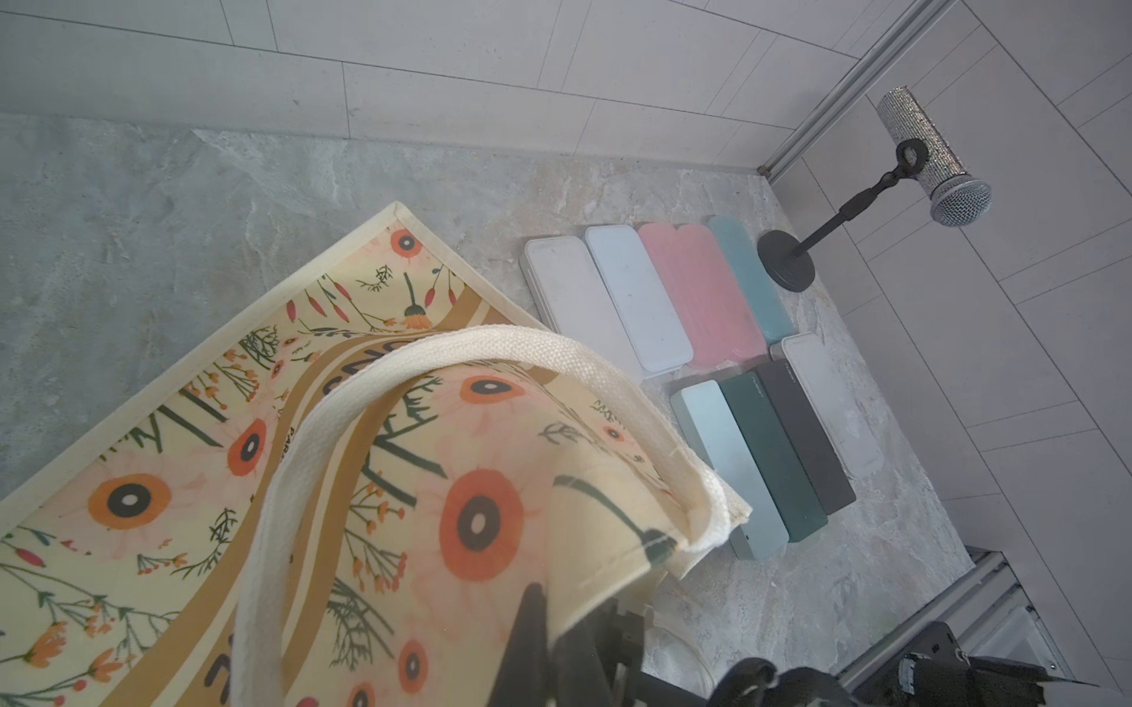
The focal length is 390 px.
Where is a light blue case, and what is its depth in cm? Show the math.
Location: (760, 290)
Opposite edges: (722, 216), (783, 337)
Apparent span = sqrt((783 - 722)**2 + (337 - 216)**2) = 136 px
Physical span ~ 21.9 cm
Distance = focal length * physical span / apparent span = 390 * 21.9 / 136 = 62.8 cm
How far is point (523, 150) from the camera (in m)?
0.57
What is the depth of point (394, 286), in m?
0.38
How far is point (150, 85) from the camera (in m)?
0.38
